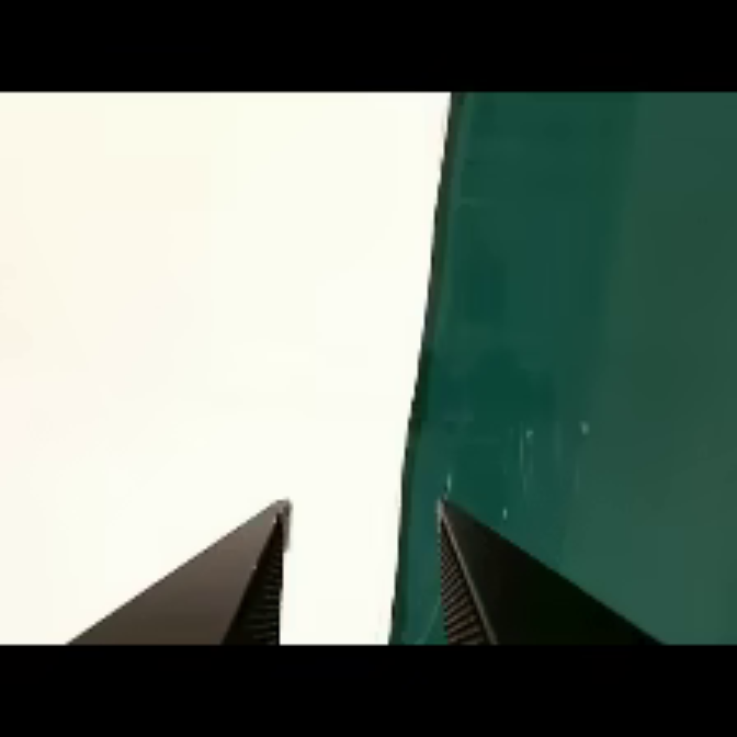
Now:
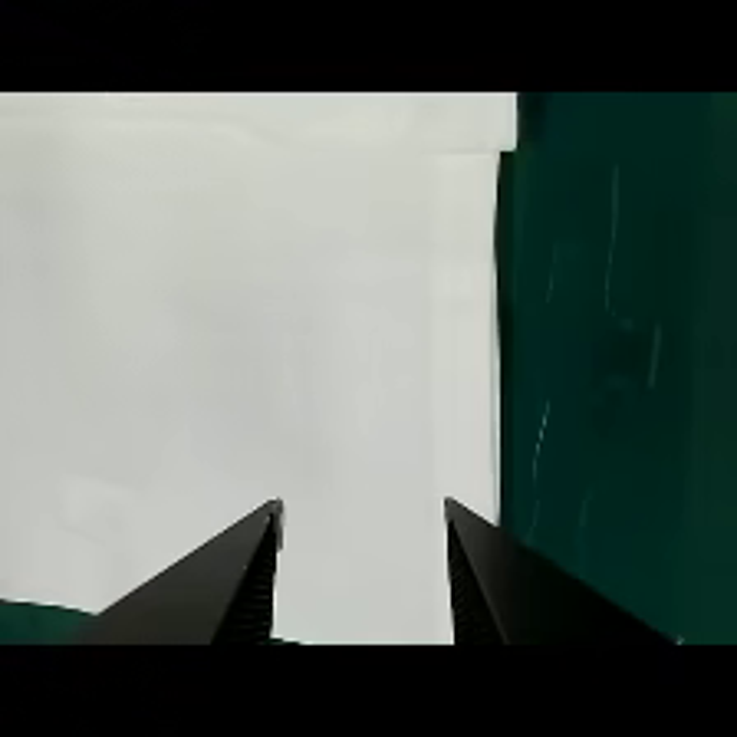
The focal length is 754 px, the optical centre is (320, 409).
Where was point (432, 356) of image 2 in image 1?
out of view
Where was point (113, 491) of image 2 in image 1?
out of view
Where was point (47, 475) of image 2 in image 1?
out of view
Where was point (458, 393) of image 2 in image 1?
out of view
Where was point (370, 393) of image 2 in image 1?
out of view
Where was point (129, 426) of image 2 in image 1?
out of view
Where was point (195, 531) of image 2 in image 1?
out of view
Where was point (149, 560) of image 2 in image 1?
out of view
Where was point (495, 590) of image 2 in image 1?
on the gripper
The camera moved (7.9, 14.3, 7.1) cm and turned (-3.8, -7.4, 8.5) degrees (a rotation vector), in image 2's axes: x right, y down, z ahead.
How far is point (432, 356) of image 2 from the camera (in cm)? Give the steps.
Same point in image 1: out of view, so can't triangulate
Depth ≈ 28.9 cm
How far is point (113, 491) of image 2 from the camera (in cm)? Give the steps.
Same point in image 1: out of view, so can't triangulate
Depth ≈ 34.2 cm
